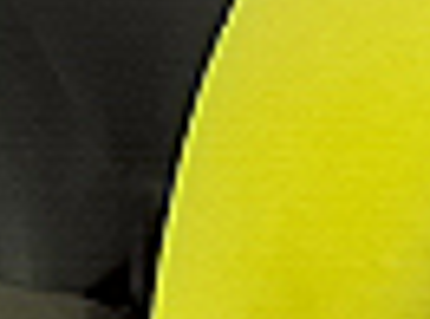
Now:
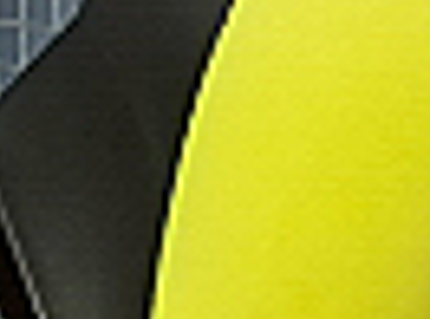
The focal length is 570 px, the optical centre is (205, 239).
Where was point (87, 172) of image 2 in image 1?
[5, 112]
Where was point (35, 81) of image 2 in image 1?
out of view
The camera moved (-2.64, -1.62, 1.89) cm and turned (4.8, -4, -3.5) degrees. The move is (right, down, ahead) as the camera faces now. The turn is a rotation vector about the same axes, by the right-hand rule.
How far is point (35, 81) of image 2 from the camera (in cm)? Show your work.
Same point in image 1: out of view, so can't triangulate
Depth by eye ≈ 42.9 cm
